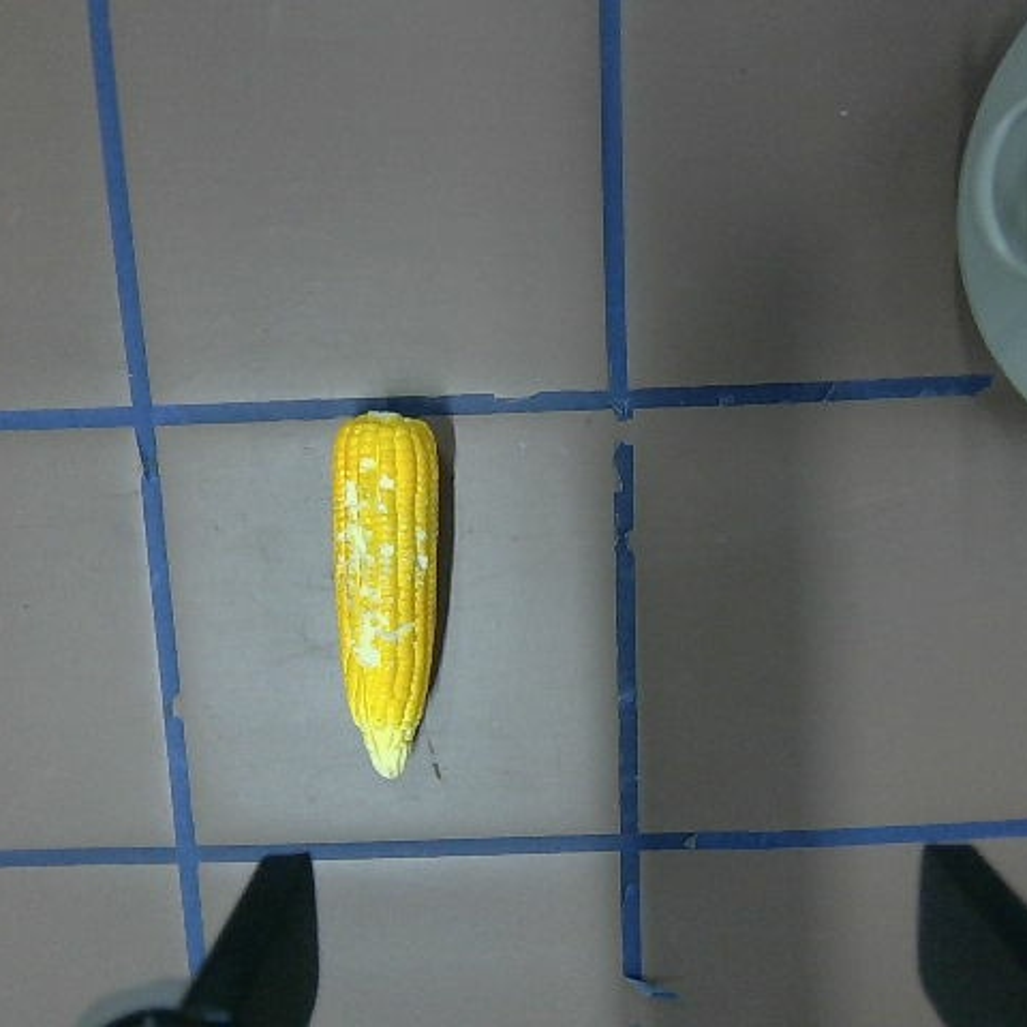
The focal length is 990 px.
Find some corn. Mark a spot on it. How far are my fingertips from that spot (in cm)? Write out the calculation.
Where the fingertips would meet: at (609, 873), depth ~ 16.0 cm
Corn: at (386, 450), depth ~ 45.1 cm
Ahead = object depth - fingertip depth = 45.1 - 16.0 = 29.1 cm
Right of the fingertips ~ -7.9 cm
Down from the fingertips ~ -8.8 cm
Distance = sqrt(ahead**2 + right**2 + down**2) = sqrt(29.1**2 + (-7.9)**2 + (-8.8)**2) = 31.4 cm
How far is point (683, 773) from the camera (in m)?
0.528
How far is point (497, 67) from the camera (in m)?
0.464
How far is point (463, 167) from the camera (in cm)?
47.2
